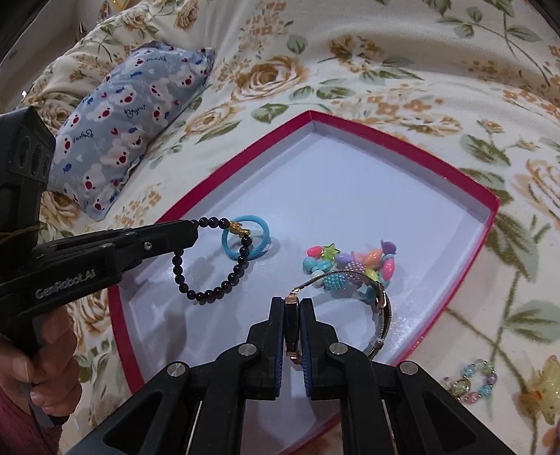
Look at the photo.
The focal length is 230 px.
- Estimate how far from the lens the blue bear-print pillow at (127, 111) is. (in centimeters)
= 41.7
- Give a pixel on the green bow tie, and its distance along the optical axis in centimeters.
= green bow tie not visible
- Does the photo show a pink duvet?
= no
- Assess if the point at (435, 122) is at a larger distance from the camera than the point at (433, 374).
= yes
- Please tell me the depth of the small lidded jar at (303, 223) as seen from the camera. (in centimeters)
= no small lidded jar visible
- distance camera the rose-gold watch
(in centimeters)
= 11.6
